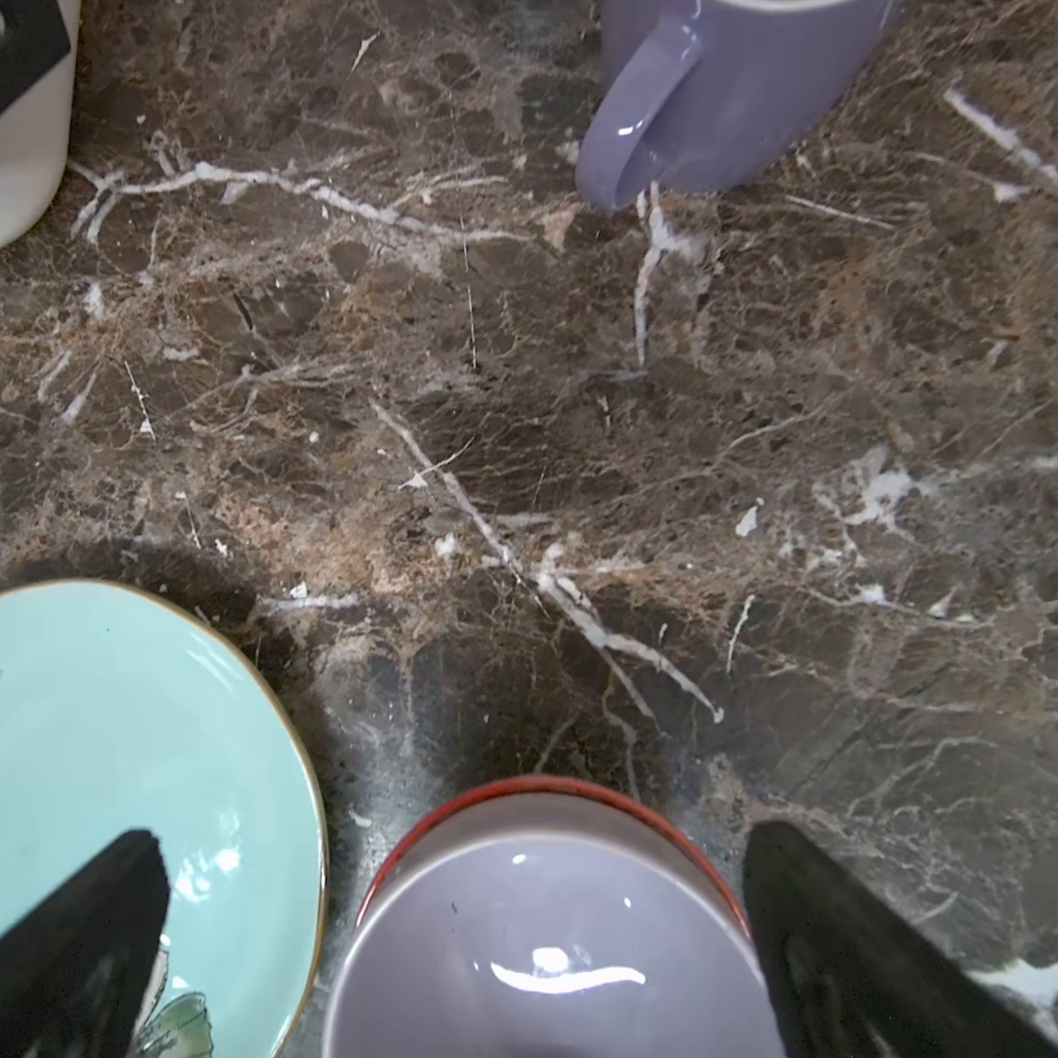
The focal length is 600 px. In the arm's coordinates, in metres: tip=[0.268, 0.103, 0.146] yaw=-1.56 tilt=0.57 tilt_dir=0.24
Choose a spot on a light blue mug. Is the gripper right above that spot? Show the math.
Light blue mug: at (729, 63)
Where the gripper would land: (503, 692)
Error right in the picture ≈ 0.066 m
Error up in the picture ≈ 0.168 m
Picture right, in the arm's axes = (cos(yaw), sin(yaw)) = (cos(-1.56), sin(-1.56)) = (0.011, -1.000)
Picture up, in the arm's axes = (-sin(yaw), cos(yaw)) = (1.000, 0.011)
Move = error right · picture right + error up · picture up = 0.066 · (0.011, -1.000) + 0.168 · (1.000, 0.011) = (0.169, -0.064) m
New position = tip + move = (0.268, 0.103) + (0.169, -0.064) = (0.437, 0.039) m
Distance to move = √(0.169² + (-0.064)²) = 0.181 m
Lined up (within 0.02 m)? 0.181 ≥ 0.02, so no
